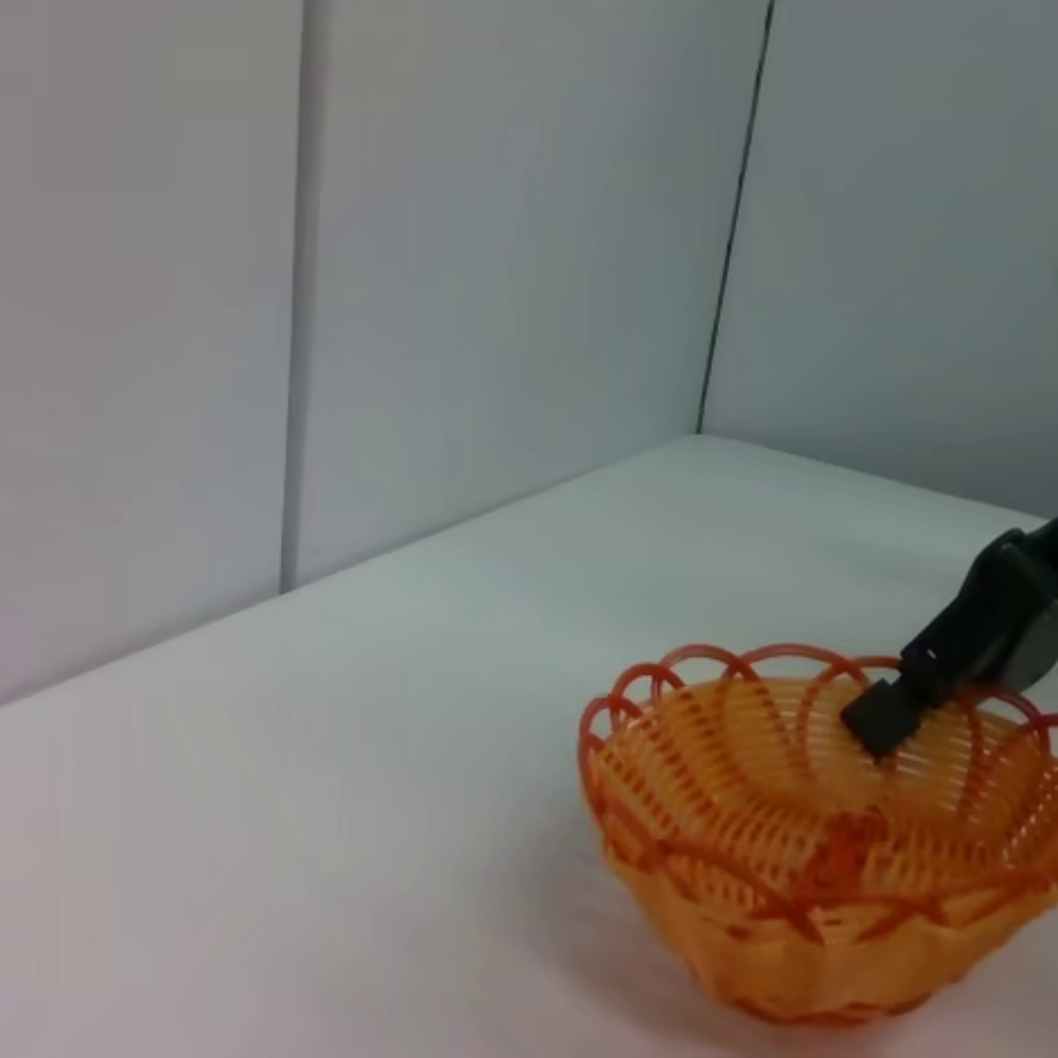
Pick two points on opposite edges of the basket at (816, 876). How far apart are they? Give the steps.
True size ≈ 12.5 cm
Edges: (579, 768), (1053, 903)
Size in pixels = √((1053 − 579)² + (903 − 768)²) = 493 px
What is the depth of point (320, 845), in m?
0.40
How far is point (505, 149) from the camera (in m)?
0.61
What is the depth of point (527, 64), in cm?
60.6
